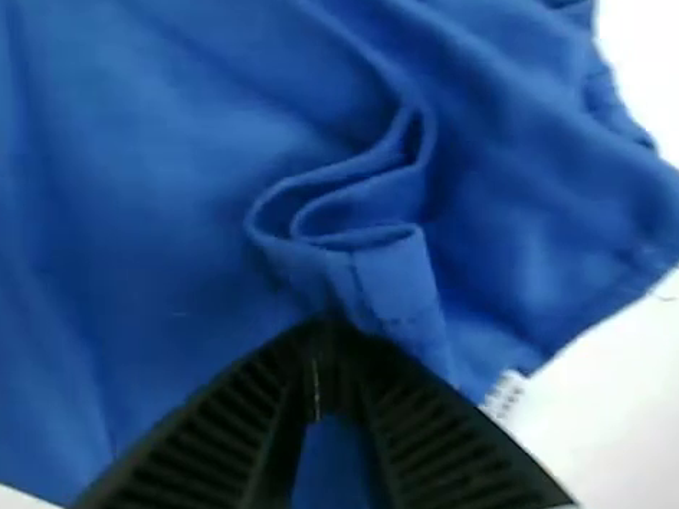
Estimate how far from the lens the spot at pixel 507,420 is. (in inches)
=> approximately 7.4 in
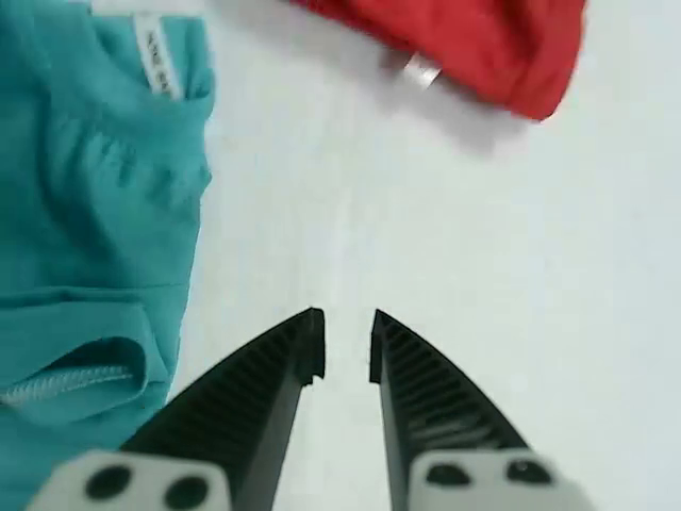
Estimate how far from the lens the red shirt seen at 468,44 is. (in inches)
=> approximately 8.4 in
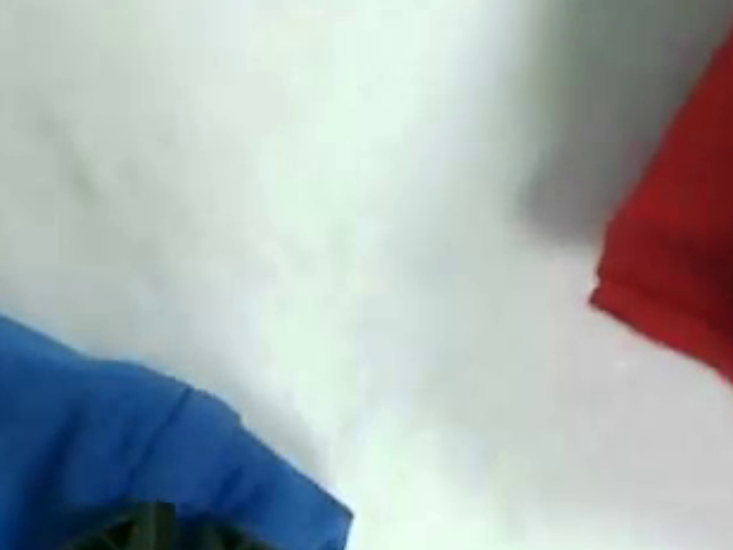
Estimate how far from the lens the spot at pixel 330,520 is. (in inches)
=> approximately 5.2 in
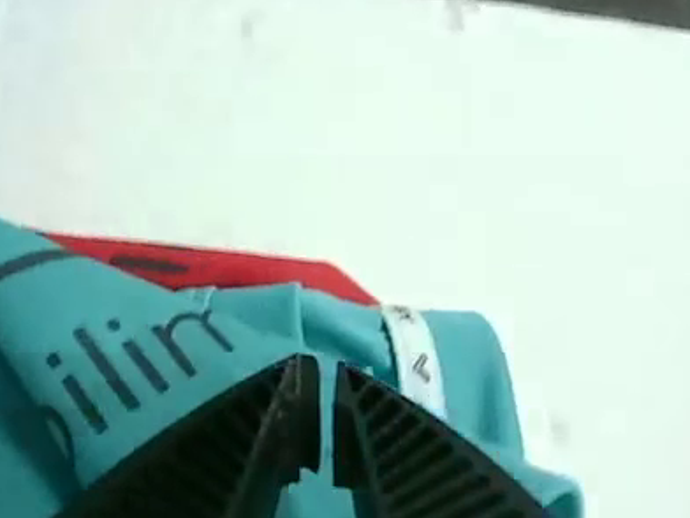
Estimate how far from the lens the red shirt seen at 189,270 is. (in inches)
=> approximately 7.5 in
